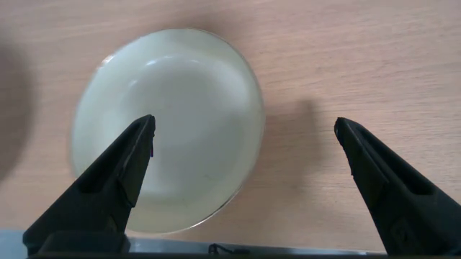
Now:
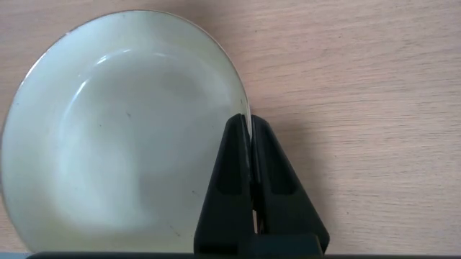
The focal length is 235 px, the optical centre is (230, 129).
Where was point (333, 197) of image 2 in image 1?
[324, 188]
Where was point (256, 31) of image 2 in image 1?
[261, 52]
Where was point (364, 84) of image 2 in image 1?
[350, 96]
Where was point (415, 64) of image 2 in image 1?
[392, 80]
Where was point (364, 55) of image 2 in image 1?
[350, 73]
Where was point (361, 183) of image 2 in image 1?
[347, 177]
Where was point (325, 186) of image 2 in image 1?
[317, 179]
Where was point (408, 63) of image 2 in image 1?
[387, 79]
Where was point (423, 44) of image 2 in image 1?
[399, 64]
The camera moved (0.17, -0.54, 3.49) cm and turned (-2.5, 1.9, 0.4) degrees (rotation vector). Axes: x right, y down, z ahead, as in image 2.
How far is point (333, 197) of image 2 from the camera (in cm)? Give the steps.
In image 1: (324, 188)
Lens distortion: small
Corrected for the turn = (324, 188) rotated by (2.5, -1.9, -0.4) degrees = (315, 176)
Parallax in y = 176 - 197 = -21 px
Pixels from centre = 176 - 129 = 47 px
Depth = (focal length * move down - pixels from centre * move ahead) / parallax = (235 * (-0.54) - 47 * 3.49) / (-21) = (-126.9 - 164.03) / (-21) = -290.93 / (-21) = 13.9 cm
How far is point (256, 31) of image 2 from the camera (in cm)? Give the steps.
In image 1: (261, 52)
Lens distortion: small
Corrected for the turn = (261, 52) rotated by (2.5, -1.9, -0.4) degrees = (253, 41)
Parallax in y = 41 - 31 = 10 px
Pixels from centre = 41 - 129 = -88 px
Depth = (focal length * move down - pixels from centre * move ahead) / parallax = (235 * (-0.54) - (-88) * 3.49) / 10 = (-126.9 - (-307.12)) / 10 = 180.22 / 10 = 18.0 cm
